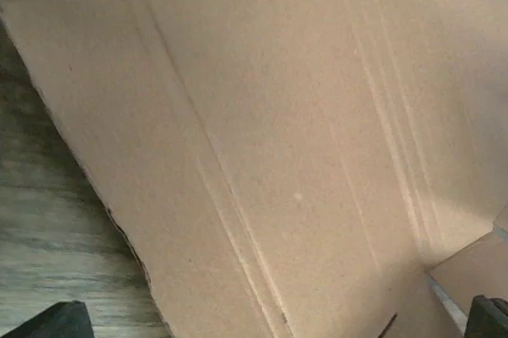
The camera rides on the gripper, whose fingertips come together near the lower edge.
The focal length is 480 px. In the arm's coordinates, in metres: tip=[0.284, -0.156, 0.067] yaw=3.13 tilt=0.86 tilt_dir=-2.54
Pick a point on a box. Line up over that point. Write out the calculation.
Box: at (308, 91)
Going straight down, the gripper lands at: (136, 276)
Offset right in the picture: about 0.072 m
Offset up in the picture: about 0.062 m
Picture right, in the arm's axes = (cos(yaw), sin(yaw)) = (cos(3.13), sin(3.13)) = (-1.000, 0.012)
Picture up, in the arm's axes = (-sin(yaw), cos(yaw)) = (-0.012, -1.000)
Move = offset right * picture right + offset up * picture up = 0.072 * (-1.000, 0.012) + 0.062 * (-0.012, -1.000) = (-0.073, -0.061) m
Target = tip + move = (0.284, -0.156) + (-0.073, -0.061) = (0.211, -0.217) m
Length of the move = sqrt((-0.073)^2 + (-0.061)^2) = 0.095 m
Already lined up (within 0.02 m)? 0.095 >= 0.02, so no
